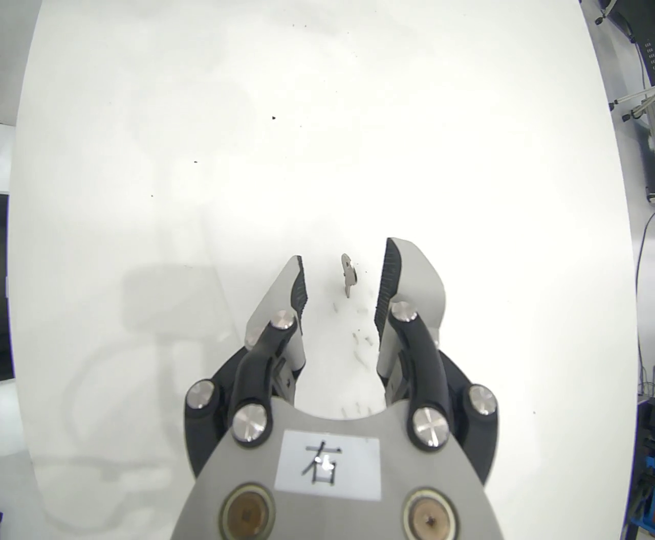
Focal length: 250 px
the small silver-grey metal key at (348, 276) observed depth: 6 in
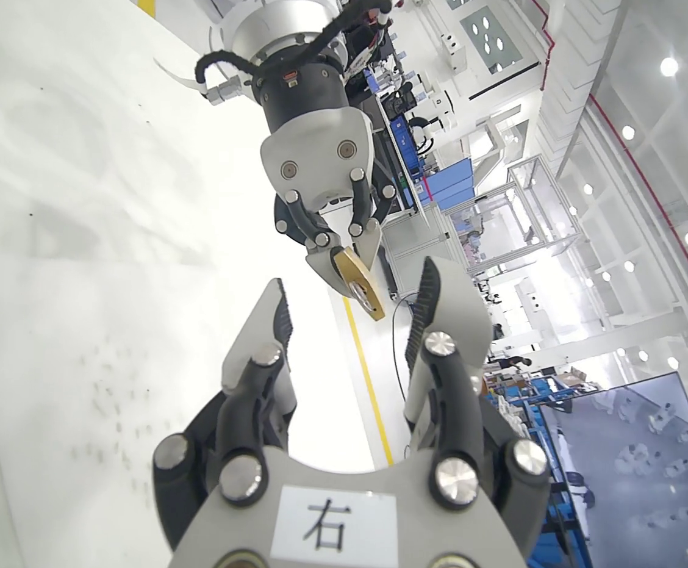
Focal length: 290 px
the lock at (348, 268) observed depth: 7 in
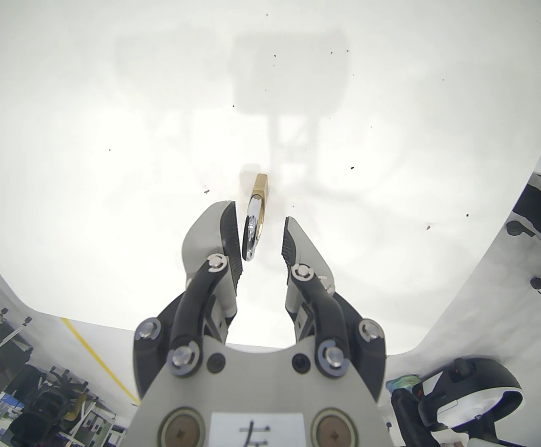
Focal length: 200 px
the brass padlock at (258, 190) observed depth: 6 in
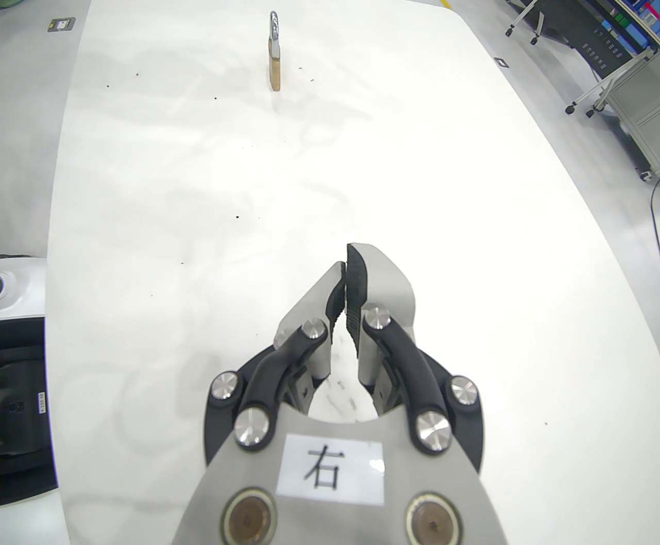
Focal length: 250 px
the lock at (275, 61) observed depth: 10 in
